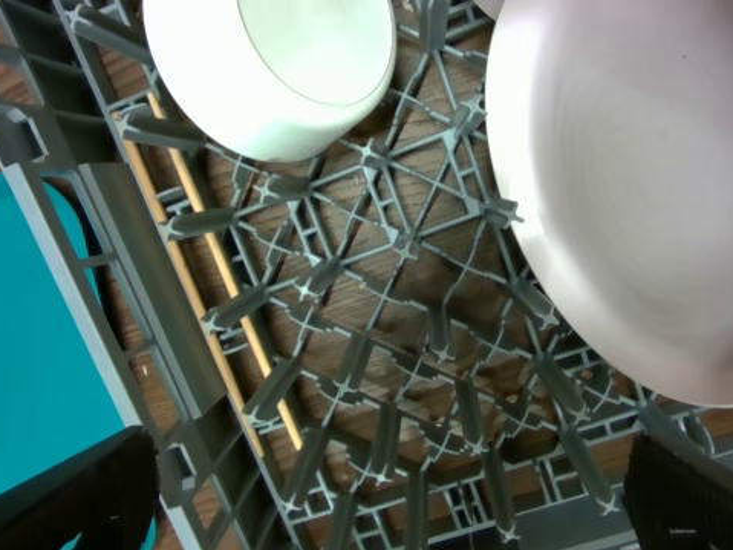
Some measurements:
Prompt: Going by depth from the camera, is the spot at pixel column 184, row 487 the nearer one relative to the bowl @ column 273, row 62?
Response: no

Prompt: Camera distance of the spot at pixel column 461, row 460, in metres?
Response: 0.350 m

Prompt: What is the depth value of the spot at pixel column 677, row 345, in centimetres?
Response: 20.9 cm

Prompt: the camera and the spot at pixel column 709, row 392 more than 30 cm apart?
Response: no

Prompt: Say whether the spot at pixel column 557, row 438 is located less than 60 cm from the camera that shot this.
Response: yes

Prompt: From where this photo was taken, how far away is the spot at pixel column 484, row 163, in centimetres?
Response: 30.3 cm

